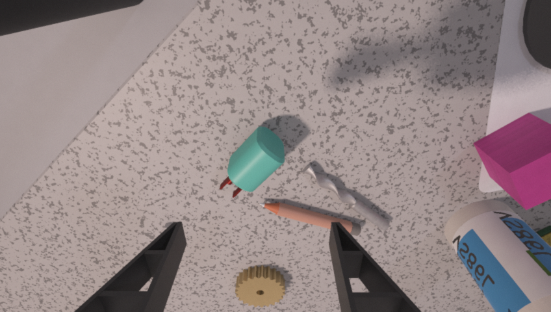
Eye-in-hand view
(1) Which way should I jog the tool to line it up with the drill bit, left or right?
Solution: right
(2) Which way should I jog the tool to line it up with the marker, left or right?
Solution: right
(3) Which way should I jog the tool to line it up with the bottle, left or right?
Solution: right
